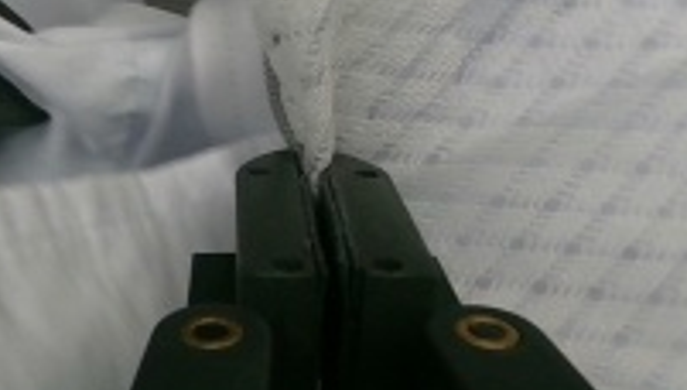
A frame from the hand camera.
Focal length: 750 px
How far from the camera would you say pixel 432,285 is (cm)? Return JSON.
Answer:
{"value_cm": 8.0}
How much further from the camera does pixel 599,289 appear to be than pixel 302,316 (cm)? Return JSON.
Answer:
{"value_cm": 11.2}
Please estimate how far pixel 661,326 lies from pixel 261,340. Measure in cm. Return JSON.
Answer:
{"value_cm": 15.1}
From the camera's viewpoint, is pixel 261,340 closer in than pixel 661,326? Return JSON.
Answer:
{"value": true}
